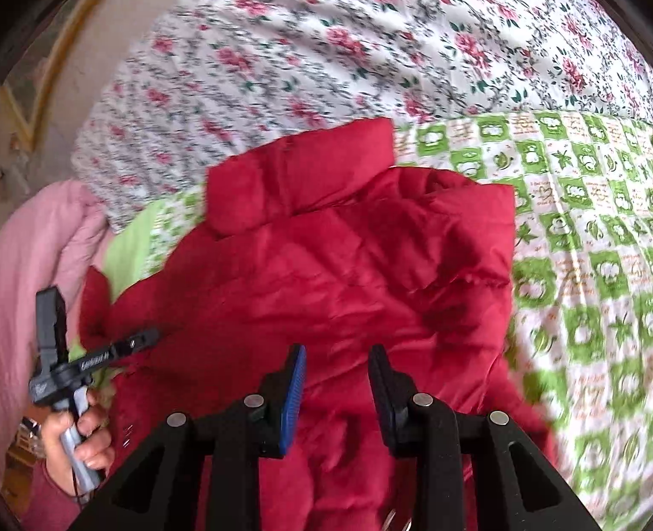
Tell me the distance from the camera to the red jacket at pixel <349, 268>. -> approximately 19.8 cm
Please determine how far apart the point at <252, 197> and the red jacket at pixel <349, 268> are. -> approximately 17.0 cm
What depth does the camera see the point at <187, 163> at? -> approximately 39.9 cm
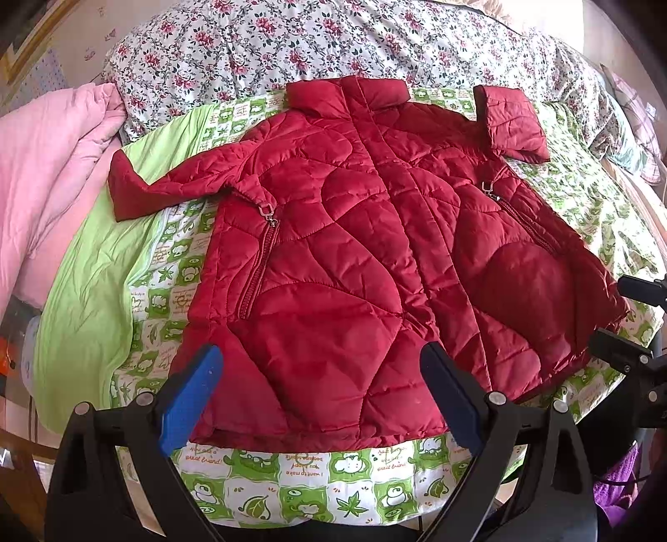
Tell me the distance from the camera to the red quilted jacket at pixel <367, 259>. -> approximately 27.2 cm
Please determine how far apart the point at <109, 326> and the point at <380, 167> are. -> approximately 49.3 cm
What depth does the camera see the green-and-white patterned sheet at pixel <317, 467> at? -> approximately 17.5 cm
